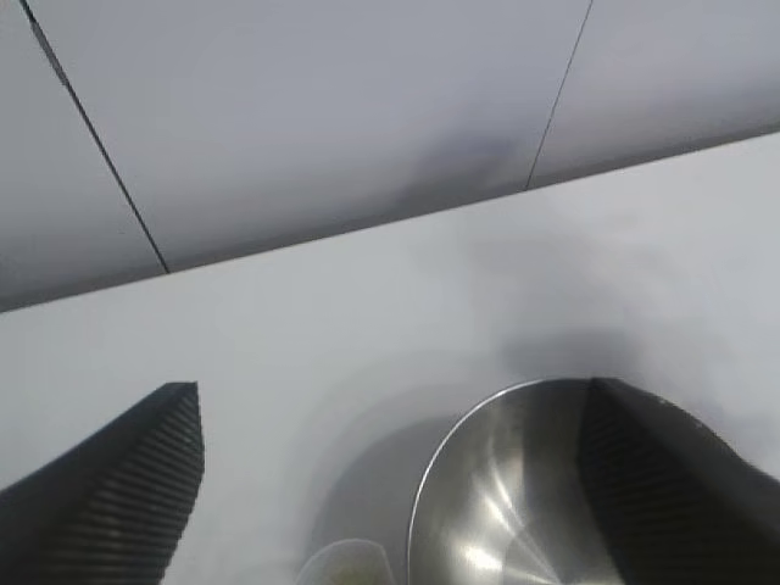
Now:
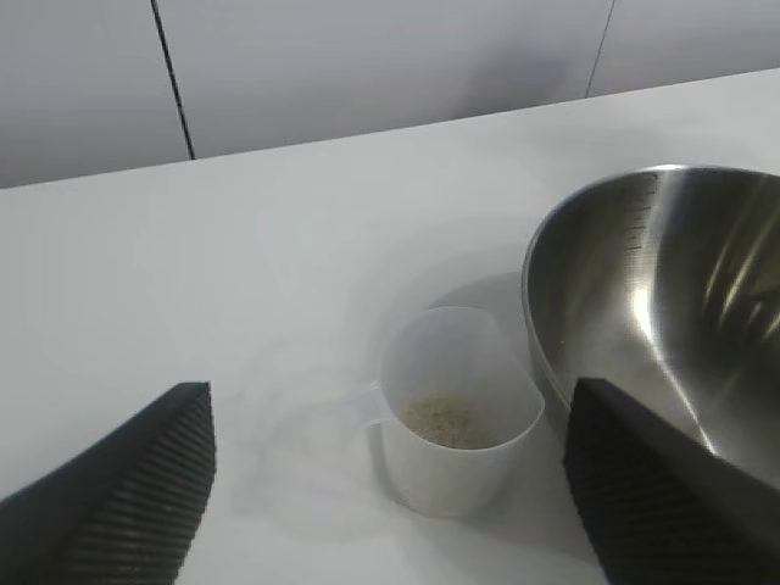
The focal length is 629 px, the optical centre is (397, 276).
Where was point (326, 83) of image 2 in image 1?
[276, 180]
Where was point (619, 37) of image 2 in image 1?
[568, 117]
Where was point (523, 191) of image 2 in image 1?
[449, 317]
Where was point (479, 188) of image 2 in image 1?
[409, 313]
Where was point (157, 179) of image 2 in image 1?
[118, 301]
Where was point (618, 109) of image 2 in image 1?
[554, 206]
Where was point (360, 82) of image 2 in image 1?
[310, 175]
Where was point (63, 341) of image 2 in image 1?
hidden
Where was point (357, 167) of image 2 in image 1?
[300, 286]
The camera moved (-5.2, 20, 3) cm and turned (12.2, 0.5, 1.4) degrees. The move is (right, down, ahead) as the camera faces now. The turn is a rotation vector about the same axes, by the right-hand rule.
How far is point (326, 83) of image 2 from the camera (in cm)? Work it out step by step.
Same point in image 1: (276, 180)
Lens distortion: small
Corrected for the turn = (276, 180) rotated by (-12.2, -0.5, -1.4) degrees = (271, 318)
Parallax in y = 318 - 83 = 235 px
Pixels from centre = 318 - 276 = 42 px
Depth = (focal length × move down - pixels from centre × move ahead) / parallax = (629 × 20 - 42 × 3) / 235 = (12580 - 126) / 235 = 12454 / 235 = 53.0 cm
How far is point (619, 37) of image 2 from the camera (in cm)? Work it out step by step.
Same point in image 1: (568, 117)
Lens distortion: small
Corrected for the turn = (568, 117) rotated by (-12.2, -0.5, -1.4) degrees = (555, 250)
Parallax in y = 250 - 37 = 213 px
Pixels from centre = 250 - 276 = -26 px
Depth = (focal length × move down - pixels from centre × move ahead) / parallax = (629 × 20 - (-26) × 3) / 213 = (12580 - (-78)) / 213 = 12658 / 213 = 59.4 cm
